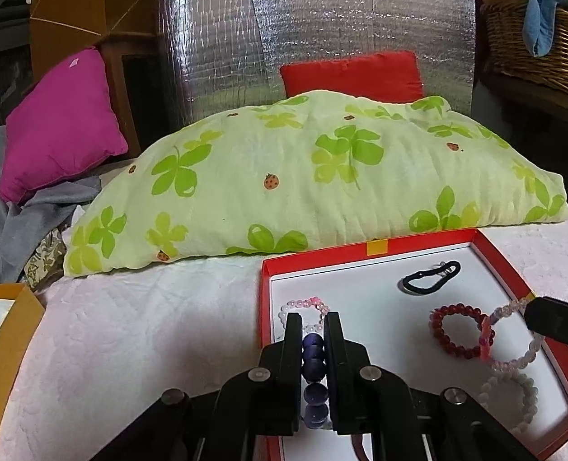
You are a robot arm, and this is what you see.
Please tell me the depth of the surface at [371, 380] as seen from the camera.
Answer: 0.07 m
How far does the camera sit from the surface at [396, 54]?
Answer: 0.66 m
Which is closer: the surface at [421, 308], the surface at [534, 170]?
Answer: The surface at [421, 308]
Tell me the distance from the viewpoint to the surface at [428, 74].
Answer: 0.68 m
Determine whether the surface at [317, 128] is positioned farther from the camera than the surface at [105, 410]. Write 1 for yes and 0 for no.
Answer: 1
